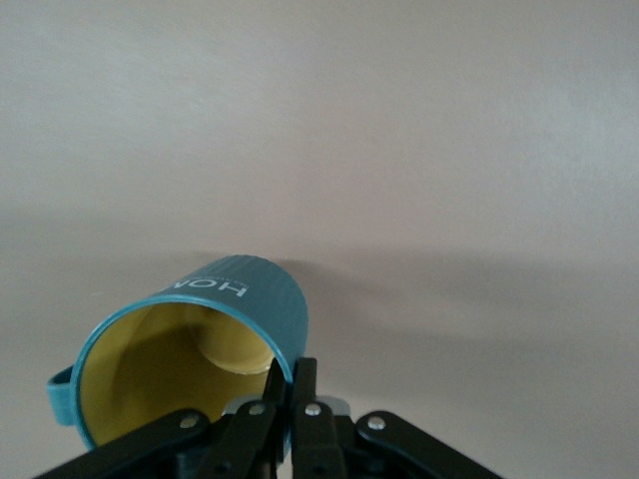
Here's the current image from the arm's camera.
Say the depth of the spot at (129,229). Measure in cm. Tell me briefly. It's 26.8 centimetres away.
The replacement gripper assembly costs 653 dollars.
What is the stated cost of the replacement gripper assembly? 653 dollars
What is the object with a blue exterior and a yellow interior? It is a mug lying on its side.
What depth does the camera see the spot at (233,282) at in cm? Tell me briefly. Its depth is about 16.0 centimetres.
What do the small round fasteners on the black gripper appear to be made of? They appear to be metal.
Estimate how far from the lens the spot at (464,357) is. Measure in cm. Tell me briefly. Its depth is about 28.3 centimetres.
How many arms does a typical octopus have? Eight arms
Measured from the camera, is the cup at (200,349) farther than the spot at (122,264)? Return a boolean. False
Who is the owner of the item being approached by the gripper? The photo cannot show this.
